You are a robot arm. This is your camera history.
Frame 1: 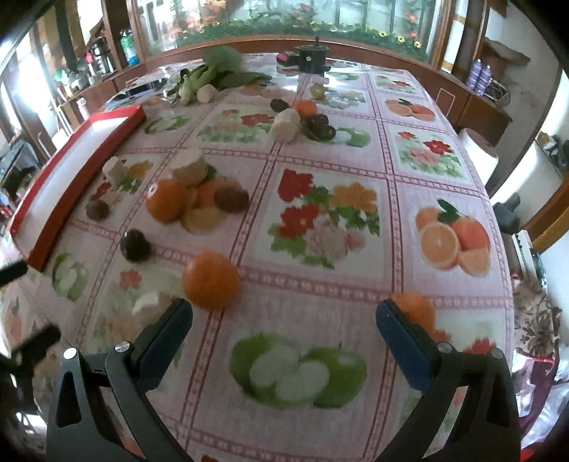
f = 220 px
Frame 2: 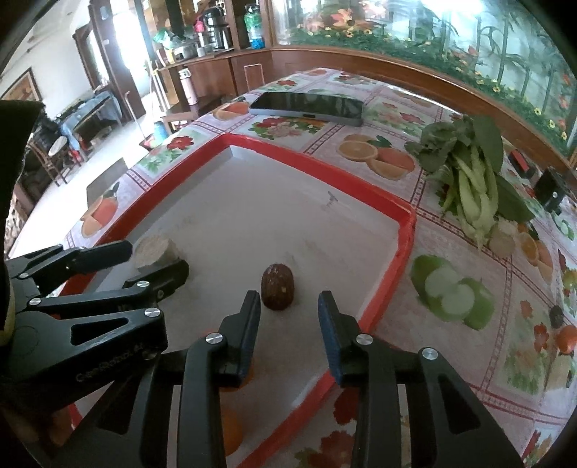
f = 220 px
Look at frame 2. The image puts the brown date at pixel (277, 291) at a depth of 12.6 cm.
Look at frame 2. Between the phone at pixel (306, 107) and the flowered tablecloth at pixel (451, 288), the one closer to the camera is the flowered tablecloth.
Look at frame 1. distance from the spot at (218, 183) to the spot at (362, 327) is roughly 16.8 cm
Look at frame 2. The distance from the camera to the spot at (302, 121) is 26.2 cm.
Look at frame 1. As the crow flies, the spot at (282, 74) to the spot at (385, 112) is 22.9 cm.
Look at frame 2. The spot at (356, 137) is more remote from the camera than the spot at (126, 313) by 16.6 cm.
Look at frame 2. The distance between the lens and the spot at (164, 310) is 13.7 cm.
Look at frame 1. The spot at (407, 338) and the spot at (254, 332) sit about 9.1 cm from each other.
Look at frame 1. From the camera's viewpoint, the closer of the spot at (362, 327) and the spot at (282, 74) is the spot at (362, 327).
